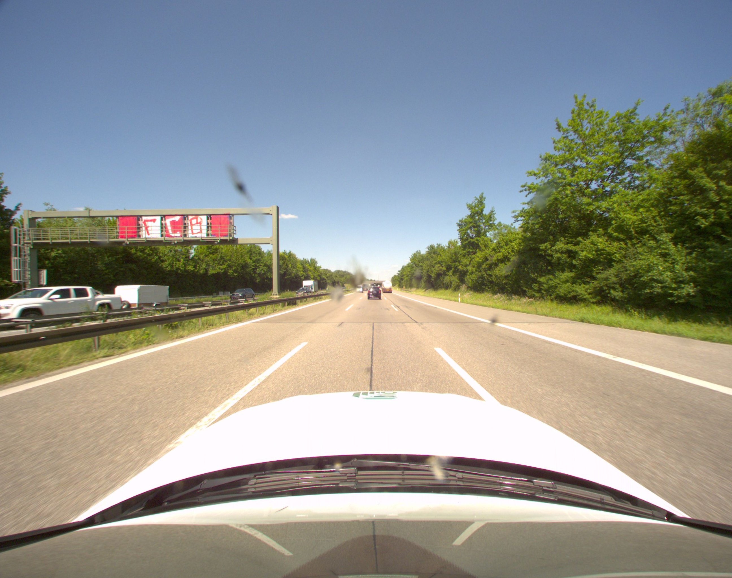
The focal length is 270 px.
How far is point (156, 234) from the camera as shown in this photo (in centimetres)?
2258

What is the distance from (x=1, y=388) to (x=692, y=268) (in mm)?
20875

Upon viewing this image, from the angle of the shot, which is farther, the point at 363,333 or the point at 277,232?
the point at 277,232

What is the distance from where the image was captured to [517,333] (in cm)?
876

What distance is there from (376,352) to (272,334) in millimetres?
4097

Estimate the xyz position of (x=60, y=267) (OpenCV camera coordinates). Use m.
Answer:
(-29.20, -1.83, 25.77)

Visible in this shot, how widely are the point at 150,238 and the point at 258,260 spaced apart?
48.9 meters

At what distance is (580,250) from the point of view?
1951cm

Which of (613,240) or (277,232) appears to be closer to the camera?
(613,240)

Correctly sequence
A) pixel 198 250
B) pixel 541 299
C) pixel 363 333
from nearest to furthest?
1. pixel 363 333
2. pixel 541 299
3. pixel 198 250

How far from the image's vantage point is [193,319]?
10833 mm

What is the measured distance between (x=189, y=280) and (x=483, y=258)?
43988 mm

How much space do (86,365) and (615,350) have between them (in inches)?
447

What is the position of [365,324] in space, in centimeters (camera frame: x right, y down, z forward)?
(-24, 146, 1095)

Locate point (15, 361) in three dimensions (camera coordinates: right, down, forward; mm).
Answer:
(-6796, 1400, 5230)

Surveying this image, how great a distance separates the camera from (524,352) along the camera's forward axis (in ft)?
20.4

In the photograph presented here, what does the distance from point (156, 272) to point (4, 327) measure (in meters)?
36.7

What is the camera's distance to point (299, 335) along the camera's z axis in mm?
8645

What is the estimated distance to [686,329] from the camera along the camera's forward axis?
10.2 meters

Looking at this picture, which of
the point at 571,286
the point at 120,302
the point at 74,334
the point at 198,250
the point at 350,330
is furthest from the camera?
the point at 198,250

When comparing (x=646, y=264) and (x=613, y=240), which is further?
(x=613, y=240)

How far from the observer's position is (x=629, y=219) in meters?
15.8

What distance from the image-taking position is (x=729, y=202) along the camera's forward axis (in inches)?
467
